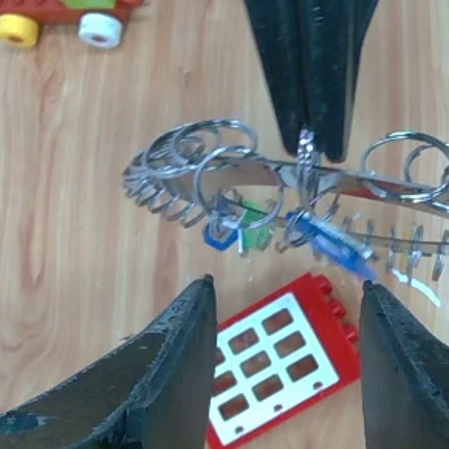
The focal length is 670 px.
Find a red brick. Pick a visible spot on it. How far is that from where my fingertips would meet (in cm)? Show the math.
Where the fingertips would meet: at (287, 295), depth ≈ 14.9 cm
Red brick: at (277, 366), depth ≈ 36.4 cm
Forward = object depth − fingertip depth = 36.4 − 14.9 = 21.5 cm
Right of the fingertips ≈ -0.7 cm
Down from the fingertips ≈ 6.3 cm
Distance = √(forward² + right² + down²) = √(21.5² + (-0.7)² + 6.3²) = 22.4 cm
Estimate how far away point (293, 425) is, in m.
0.388
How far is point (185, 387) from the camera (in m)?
0.100
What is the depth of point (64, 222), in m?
0.443
